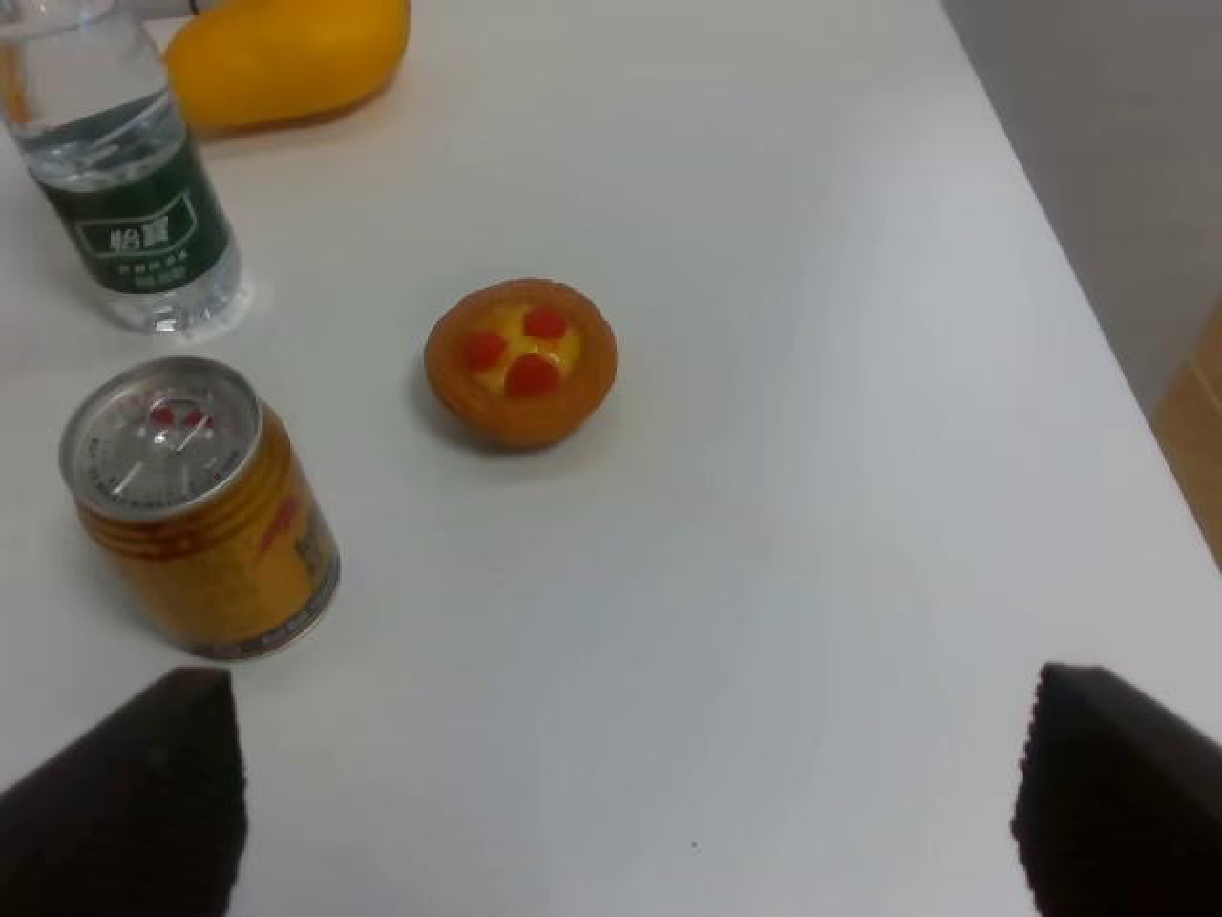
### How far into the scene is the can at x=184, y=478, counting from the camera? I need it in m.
The can at x=184, y=478 sits about 0.340 meters away.

